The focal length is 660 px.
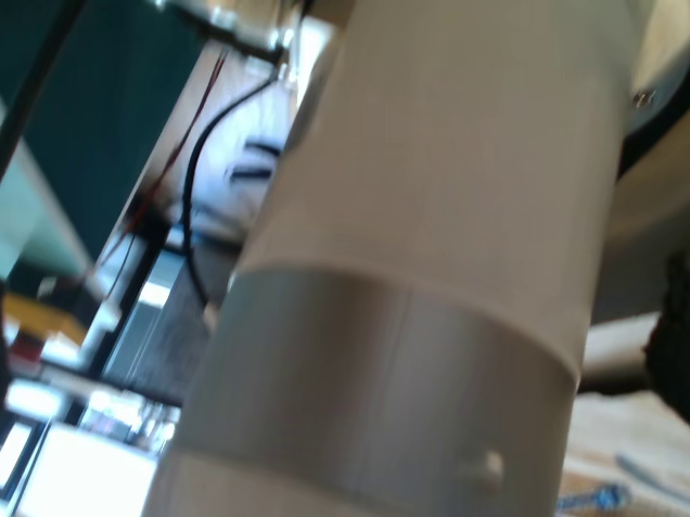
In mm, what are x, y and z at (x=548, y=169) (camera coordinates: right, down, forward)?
(44, -19, 145)

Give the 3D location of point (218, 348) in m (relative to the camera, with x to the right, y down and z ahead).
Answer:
(-0.027, 0.019, 0.142)

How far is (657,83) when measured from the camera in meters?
0.213

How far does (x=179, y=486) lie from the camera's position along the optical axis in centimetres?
12.7

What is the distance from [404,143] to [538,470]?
0.236 ft

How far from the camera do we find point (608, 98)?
0.163m

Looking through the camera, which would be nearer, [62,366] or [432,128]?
[432,128]

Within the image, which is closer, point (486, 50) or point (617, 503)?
point (486, 50)

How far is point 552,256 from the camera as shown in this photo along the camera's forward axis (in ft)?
0.461

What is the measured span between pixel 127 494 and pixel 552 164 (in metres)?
2.210

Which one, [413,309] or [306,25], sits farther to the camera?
[306,25]

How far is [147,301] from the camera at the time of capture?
2.050m

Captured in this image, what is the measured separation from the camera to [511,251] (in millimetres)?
136

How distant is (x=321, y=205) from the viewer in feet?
0.470

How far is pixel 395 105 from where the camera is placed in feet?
0.488

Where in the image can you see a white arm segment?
(432, 271)

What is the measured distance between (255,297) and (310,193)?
2.6 centimetres

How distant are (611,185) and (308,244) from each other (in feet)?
0.255
